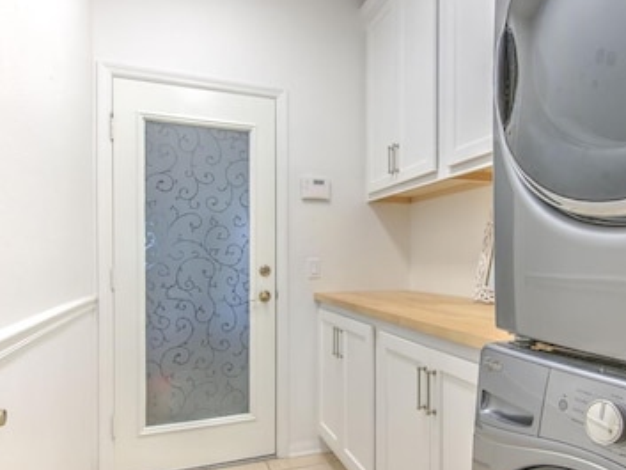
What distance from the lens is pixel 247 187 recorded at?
246 centimetres

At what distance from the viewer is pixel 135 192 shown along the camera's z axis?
2322 millimetres

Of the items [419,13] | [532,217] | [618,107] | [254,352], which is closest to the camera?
[618,107]

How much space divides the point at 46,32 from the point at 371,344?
4.95ft

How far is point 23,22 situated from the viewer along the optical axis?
1.32 m

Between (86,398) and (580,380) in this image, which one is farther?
(86,398)

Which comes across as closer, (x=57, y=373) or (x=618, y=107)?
(x=618, y=107)

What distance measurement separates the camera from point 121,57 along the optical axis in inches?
93.5

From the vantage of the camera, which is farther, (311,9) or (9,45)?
(311,9)

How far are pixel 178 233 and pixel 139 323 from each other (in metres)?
0.49

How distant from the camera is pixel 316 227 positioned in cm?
252

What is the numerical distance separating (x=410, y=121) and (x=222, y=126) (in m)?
0.99

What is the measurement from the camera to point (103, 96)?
2.32 m

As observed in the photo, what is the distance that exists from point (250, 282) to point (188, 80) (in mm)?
1078

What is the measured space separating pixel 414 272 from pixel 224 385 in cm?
124

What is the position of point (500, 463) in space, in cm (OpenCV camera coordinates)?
(31, 38, 66)

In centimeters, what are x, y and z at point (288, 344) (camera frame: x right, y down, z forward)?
(-12, 62, 243)

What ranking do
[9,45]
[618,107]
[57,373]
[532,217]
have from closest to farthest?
[618,107] → [532,217] → [9,45] → [57,373]

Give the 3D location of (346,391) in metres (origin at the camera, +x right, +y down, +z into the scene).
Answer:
(0.17, 0.74, 2.00)

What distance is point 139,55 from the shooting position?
239 centimetres

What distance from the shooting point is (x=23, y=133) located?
1.30m

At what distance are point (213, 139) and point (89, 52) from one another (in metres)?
0.63

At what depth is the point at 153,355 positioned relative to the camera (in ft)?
7.54
